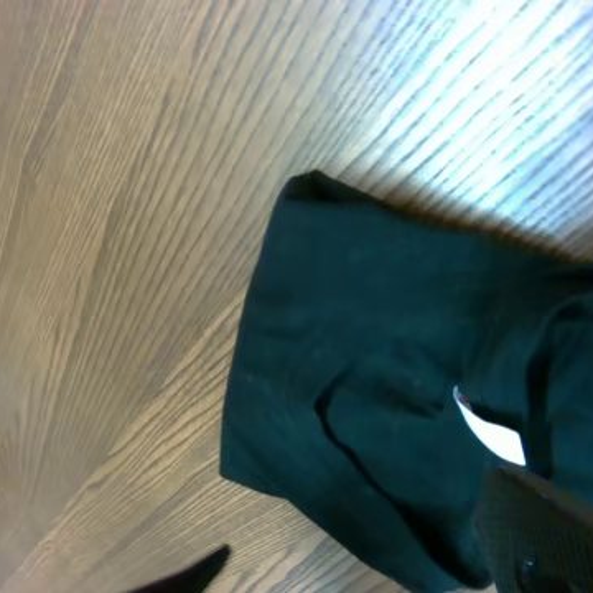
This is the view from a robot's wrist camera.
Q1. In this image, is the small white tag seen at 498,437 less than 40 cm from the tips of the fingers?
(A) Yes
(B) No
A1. (A)

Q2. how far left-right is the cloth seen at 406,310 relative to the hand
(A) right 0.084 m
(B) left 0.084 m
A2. (A)

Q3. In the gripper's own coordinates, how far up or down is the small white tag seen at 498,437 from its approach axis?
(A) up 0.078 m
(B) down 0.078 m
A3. (B)

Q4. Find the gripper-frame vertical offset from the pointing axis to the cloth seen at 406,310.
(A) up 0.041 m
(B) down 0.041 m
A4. (B)

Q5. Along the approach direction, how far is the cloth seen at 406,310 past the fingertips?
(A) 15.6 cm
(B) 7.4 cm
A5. (A)

